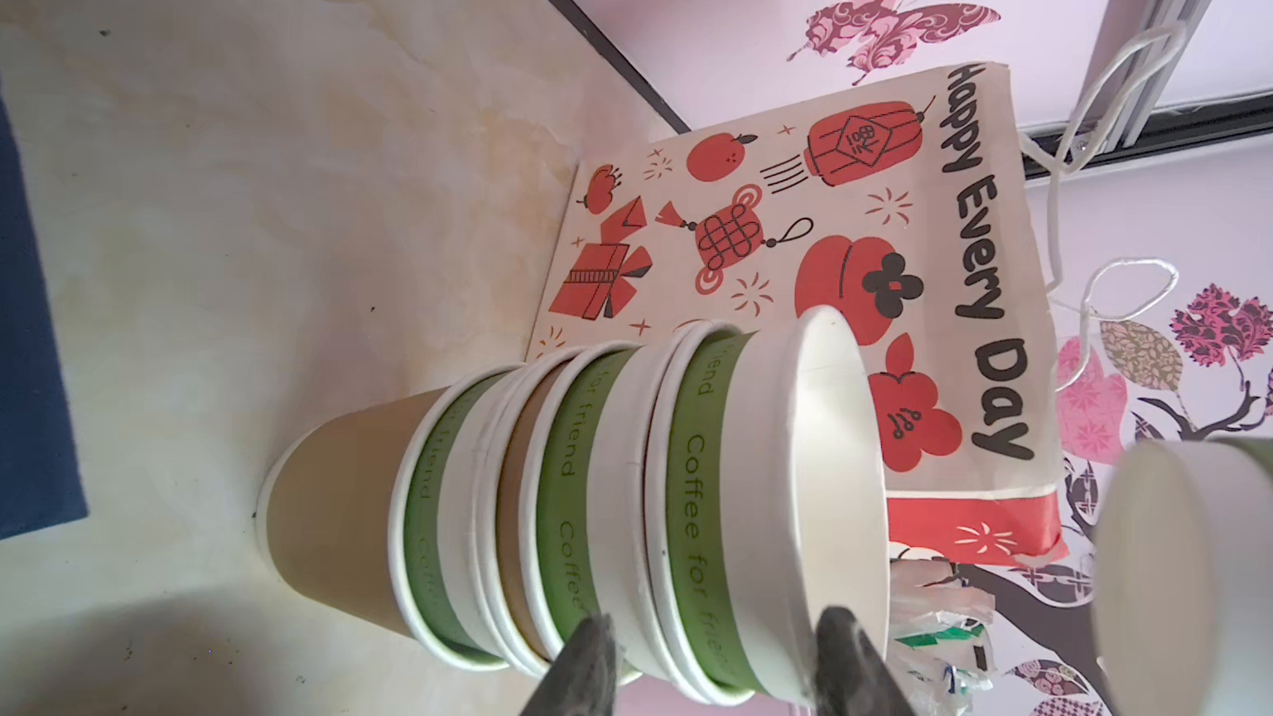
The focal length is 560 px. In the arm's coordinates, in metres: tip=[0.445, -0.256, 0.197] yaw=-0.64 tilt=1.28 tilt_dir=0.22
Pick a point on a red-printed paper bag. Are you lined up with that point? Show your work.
Red-printed paper bag: pixel (810, 268)
Spot straight below the gripper: (143, 610)
Error right in the image ≈ 0.143 m
Error up in the image ≈ 0.131 m
Image right, in the arm's axes = (cos(yaw), sin(yaw)) = (cos(-0.64), sin(-0.64)) = (0.802, -0.597)
Image up, in the arm's axes = (-sin(yaw), cos(yaw)) = (0.597, 0.802)
Move = error right * image right + error up * image up = 0.143 * (0.802, -0.597) + 0.131 * (0.597, 0.802) = (0.193, 0.020) m
New position = tip + move = (0.445, -0.256) + (0.193, 0.020) = (0.638, -0.236) m
Length of the move = sqrt(0.193^2 + 0.020^2) = 0.194 m
Lined up (within 0.02 m)? 0.194 >= 0.02, so no
